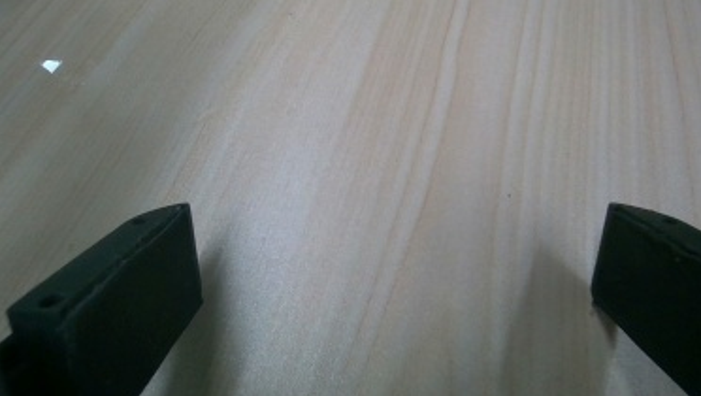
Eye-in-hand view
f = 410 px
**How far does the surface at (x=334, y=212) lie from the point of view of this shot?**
It's about 10.8 cm away.

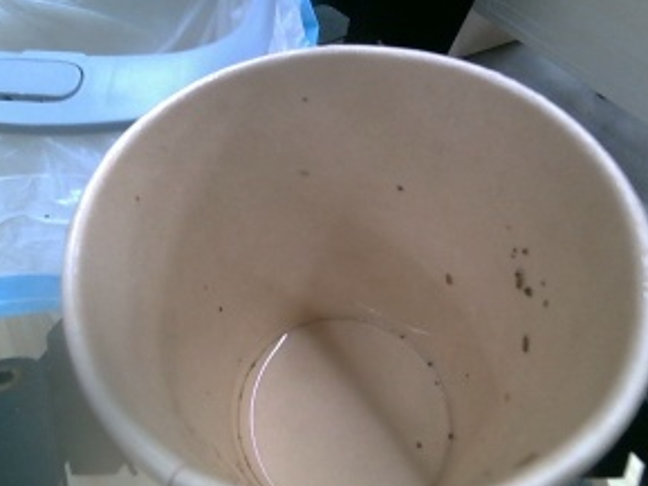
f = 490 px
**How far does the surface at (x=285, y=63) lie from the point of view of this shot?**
It's about 9.4 cm away.

